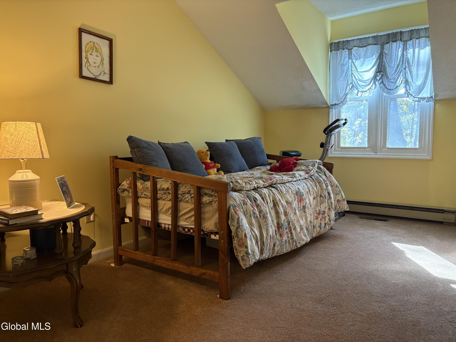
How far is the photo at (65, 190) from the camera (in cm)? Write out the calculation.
Endpoints: (59, 176), (71, 206)
Physical span ≈ 18.4 cm
Span in the image = √((71 − 59)² + (206 − 176)²) = 32 px
Focal length ≈ 340 px
Depth = focal length × physical span / span in the image = 340 × 18.4 / 32 = 195.5 cm
